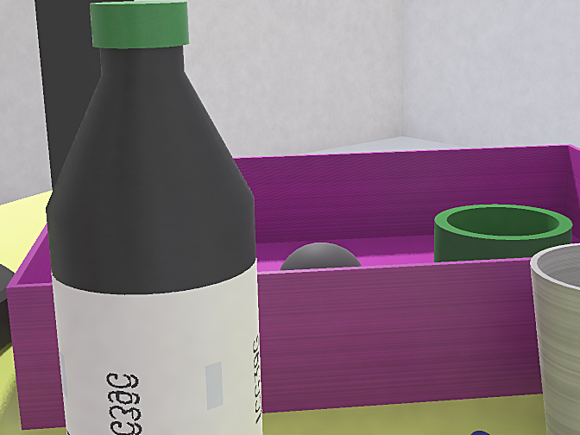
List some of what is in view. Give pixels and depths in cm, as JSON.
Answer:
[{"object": "bottle", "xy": [153, 247], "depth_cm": 27.4}]

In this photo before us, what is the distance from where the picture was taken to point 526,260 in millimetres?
463

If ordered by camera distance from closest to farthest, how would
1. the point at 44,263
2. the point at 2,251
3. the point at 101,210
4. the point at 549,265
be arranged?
1. the point at 101,210
2. the point at 549,265
3. the point at 44,263
4. the point at 2,251

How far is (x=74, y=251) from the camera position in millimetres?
281

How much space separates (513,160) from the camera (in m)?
0.76

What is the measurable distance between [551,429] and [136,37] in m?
0.27

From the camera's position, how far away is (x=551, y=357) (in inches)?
16.11

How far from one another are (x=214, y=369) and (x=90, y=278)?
0.159 feet

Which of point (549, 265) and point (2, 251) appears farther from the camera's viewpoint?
point (2, 251)

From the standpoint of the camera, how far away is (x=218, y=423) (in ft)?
0.97

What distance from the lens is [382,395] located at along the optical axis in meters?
0.47

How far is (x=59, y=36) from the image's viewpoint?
2.19m

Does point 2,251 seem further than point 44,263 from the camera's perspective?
Yes

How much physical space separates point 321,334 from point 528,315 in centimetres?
10.8

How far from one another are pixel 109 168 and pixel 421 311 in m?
0.23

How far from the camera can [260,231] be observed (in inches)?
29.70

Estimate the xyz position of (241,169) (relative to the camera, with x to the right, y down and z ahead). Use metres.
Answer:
(-0.039, -0.039, 0.740)

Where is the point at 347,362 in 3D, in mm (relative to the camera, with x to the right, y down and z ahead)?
(29, 74, 469)
